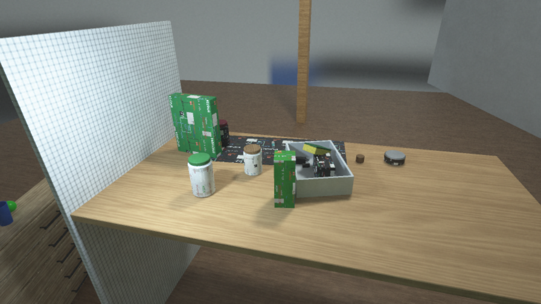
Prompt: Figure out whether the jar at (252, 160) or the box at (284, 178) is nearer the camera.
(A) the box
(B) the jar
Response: (A) the box

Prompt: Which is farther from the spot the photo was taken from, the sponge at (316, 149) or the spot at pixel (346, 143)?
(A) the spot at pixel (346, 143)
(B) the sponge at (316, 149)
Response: (A) the spot at pixel (346, 143)

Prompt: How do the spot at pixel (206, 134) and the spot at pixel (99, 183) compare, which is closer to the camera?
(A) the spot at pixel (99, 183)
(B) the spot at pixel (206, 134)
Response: (A) the spot at pixel (99, 183)

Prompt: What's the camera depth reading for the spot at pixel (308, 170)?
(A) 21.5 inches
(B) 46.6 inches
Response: (B) 46.6 inches

